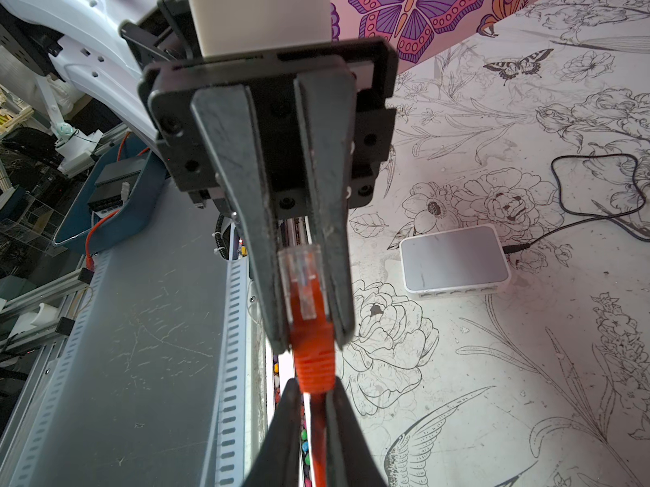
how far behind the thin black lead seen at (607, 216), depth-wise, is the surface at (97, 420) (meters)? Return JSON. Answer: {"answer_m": 0.11}
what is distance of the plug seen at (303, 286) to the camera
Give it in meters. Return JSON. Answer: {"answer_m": 0.07}
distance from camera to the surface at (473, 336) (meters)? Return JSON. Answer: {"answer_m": 0.29}
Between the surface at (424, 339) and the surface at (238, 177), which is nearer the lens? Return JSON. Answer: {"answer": "surface at (238, 177)"}
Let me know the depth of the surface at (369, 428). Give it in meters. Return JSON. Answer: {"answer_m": 0.28}
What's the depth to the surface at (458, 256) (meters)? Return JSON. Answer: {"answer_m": 0.32}
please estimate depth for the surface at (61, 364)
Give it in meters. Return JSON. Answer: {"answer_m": 0.50}
